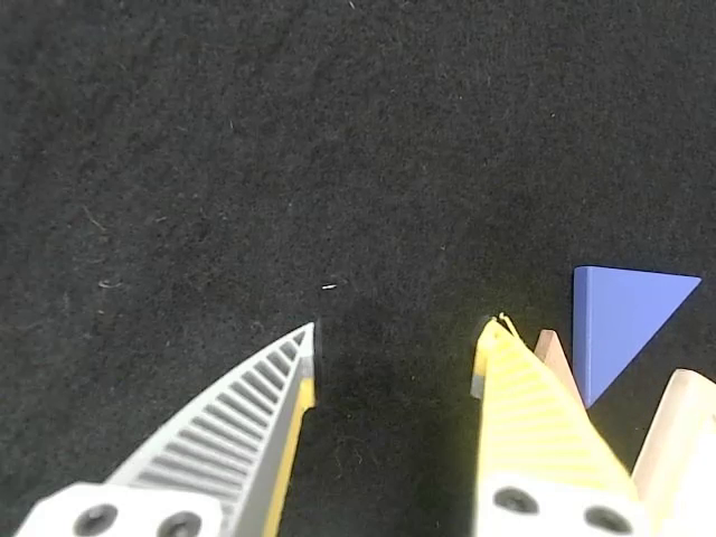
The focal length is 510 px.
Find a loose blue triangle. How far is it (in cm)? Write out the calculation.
Pixel: (621, 319)
Edges: (573, 280), (646, 344)
Size in the image = sqrt((646 - 573)**2 + (344 - 280)**2) = 97 px
Actual size ~ 3.2 cm
Distance from the camera = focal length * actual size / size in the image = 510 * 3.2 / 97 = 16.8 cm
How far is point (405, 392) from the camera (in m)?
0.16
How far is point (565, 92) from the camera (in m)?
0.18
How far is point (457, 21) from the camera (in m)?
0.18
